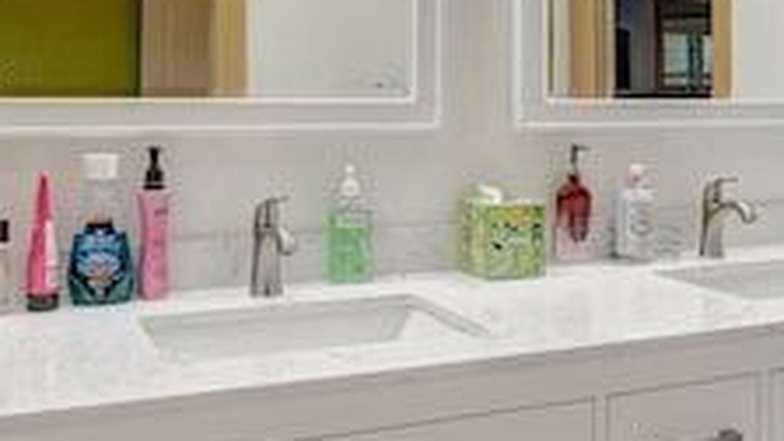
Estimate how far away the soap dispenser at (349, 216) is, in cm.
175.5
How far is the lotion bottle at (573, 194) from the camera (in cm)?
197.9
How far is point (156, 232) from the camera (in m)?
1.618
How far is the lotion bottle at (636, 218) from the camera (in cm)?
199.5
